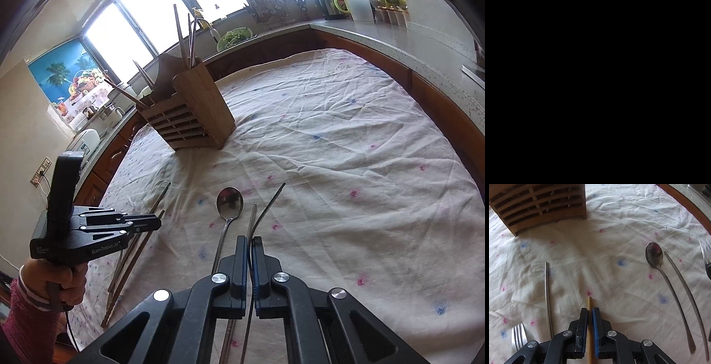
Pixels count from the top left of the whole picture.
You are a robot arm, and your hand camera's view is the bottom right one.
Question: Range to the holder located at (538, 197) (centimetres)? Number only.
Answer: 12.1

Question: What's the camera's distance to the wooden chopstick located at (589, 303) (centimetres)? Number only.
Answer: 12.5

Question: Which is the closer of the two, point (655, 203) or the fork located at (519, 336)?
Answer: fork located at (519, 336)

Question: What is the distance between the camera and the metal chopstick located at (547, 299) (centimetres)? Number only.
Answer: 12.3

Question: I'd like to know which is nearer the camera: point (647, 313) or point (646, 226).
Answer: point (647, 313)

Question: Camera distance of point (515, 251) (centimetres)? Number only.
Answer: 15.0

